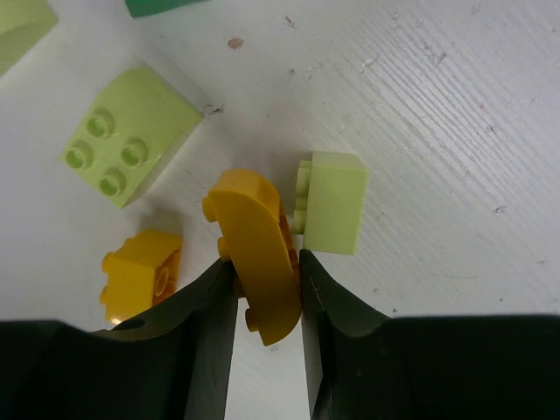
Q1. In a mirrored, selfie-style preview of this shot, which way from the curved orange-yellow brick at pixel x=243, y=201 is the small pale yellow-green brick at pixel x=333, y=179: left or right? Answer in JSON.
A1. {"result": "left"}

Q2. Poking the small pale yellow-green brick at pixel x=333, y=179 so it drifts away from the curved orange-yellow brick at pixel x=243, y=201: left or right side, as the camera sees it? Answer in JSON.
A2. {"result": "left"}

